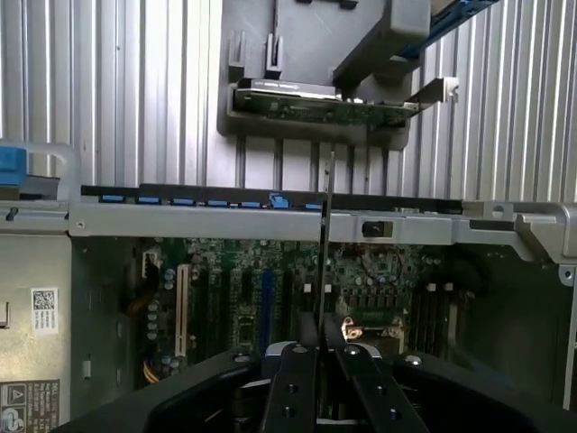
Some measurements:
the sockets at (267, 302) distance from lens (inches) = 14.2
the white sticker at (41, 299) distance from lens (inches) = 7.6
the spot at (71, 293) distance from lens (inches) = 7.8
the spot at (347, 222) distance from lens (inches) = 8.5
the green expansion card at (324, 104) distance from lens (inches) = 11.9
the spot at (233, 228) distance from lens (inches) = 8.0
